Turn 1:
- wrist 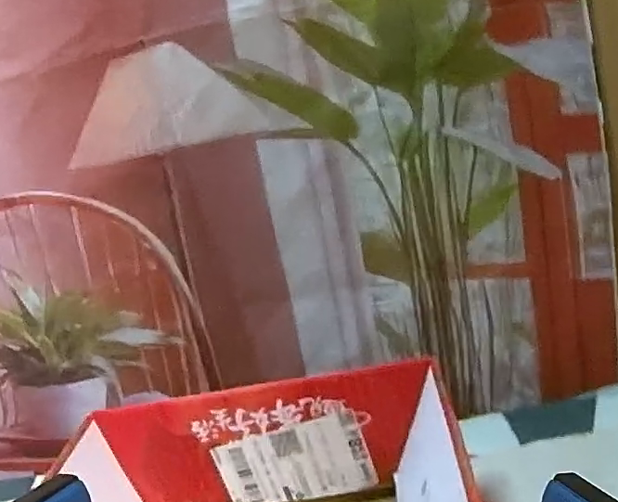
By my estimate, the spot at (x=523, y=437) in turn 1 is 630 mm from the camera.
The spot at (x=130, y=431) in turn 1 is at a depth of 572 mm.
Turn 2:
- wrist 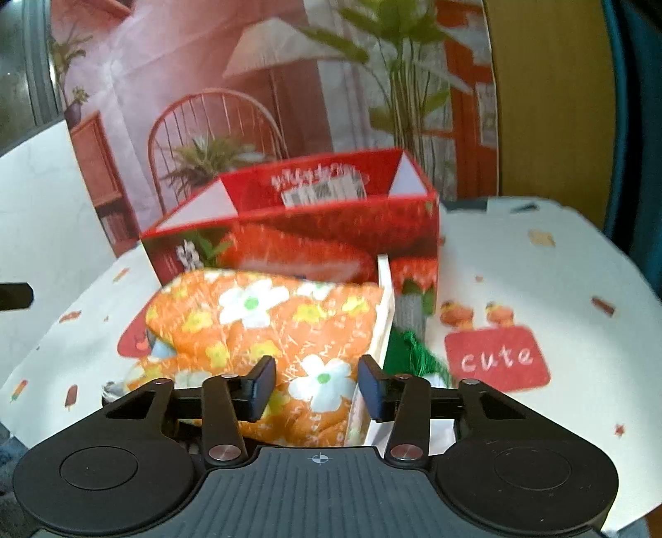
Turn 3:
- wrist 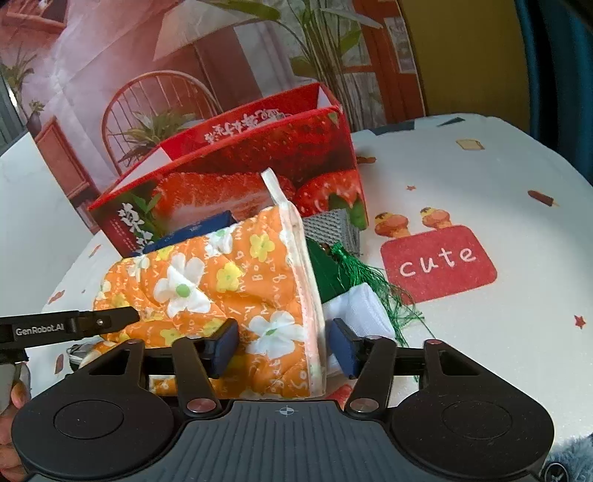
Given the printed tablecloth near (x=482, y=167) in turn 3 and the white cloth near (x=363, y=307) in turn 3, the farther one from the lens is the printed tablecloth.
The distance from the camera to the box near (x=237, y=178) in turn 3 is 238 mm.
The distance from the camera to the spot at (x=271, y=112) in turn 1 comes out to 747 mm.
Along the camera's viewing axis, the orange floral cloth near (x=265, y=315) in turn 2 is 199 mm out.
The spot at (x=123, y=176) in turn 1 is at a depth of 776 mm.
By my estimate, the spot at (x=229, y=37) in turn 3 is 483 mm from the camera.
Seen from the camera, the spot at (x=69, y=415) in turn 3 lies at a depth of 41 mm.
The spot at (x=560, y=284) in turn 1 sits 763 mm from the camera.
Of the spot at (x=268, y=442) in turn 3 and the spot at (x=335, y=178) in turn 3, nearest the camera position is the spot at (x=268, y=442) in turn 3.
